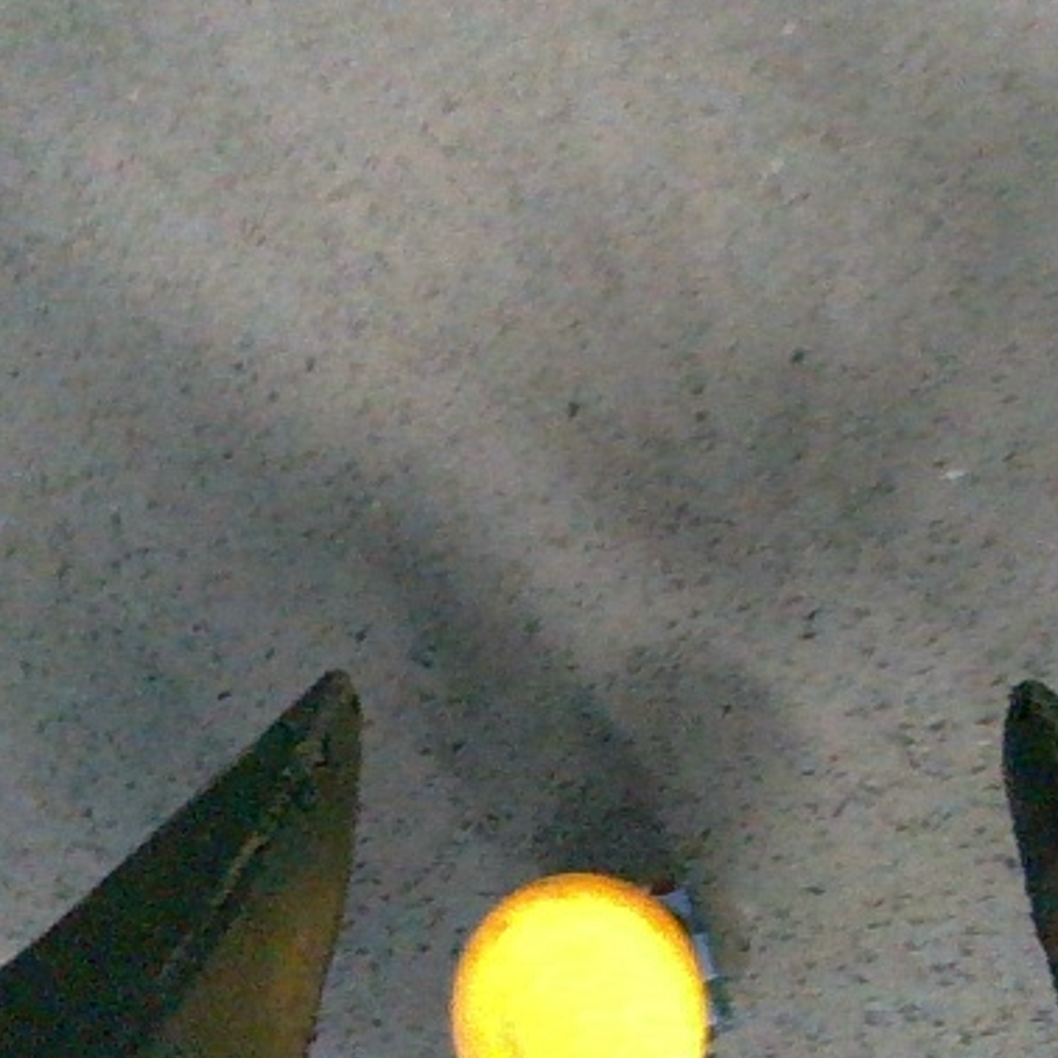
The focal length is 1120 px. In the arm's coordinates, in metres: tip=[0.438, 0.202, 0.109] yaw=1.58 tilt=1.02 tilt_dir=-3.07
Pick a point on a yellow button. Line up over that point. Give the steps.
Yellow button: at (580, 1003)
Going straight down, the gripper lands at: (696, 911)
Gap right in the image ≈ -0.017 m
Gap up in the image ≈ -0.021 m
Image right, in the arm's axes = (cos(yaw), sin(yaw)) = (cos(1.58), sin(1.58)) = (-0.009, 1.000)
Image up, in the arm's axes = (-sin(yaw), cos(yaw)) = (-1.000, -0.009)
Move = gap right * image right + gap up * image up = -0.017 * (-0.009, 1.000) + (-0.021) * (-1.000, -0.009) = (0.021, -0.017) m
Target = tip + move = (0.438, 0.202) + (0.021, -0.017) = (0.459, 0.185) m
Length of the move = sqrt(0.021^2 + (-0.017)^2) = 0.027 m
Lined up before the move (within 0.02 m)? 0.027 >= 0.02, so no
